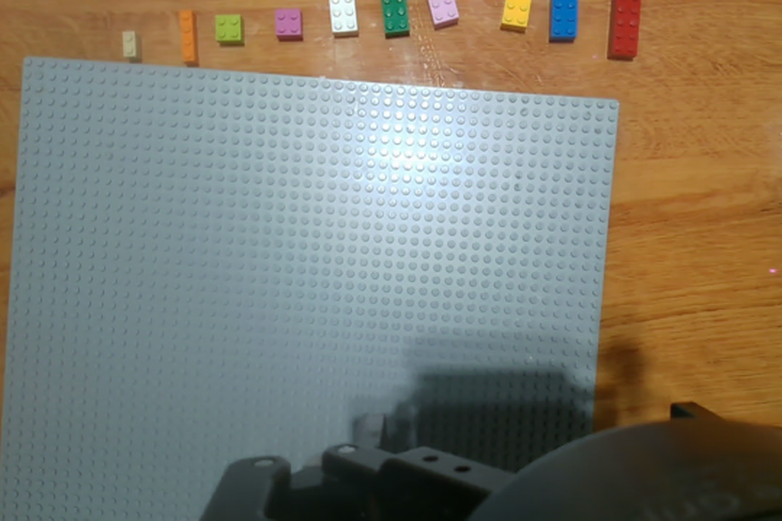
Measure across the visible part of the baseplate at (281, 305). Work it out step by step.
Physical size ≈ 38.2 cm
Endpoints: (11, 288), (598, 326)
Apparent size = √((598 - 11)² + (326 - 288)²) = 588 px
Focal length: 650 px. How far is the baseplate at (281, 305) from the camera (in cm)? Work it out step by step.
Depth = focal length · physical size / apparent size = 650 · 38.2 / 588 = 42.2 cm
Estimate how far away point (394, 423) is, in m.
0.43
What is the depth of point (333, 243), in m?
0.42
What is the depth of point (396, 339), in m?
0.43
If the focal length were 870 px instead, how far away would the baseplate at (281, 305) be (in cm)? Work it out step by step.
Depth = focal length · physical size / apparent size = 870 · 38.2 / 588 = 56.5 cm
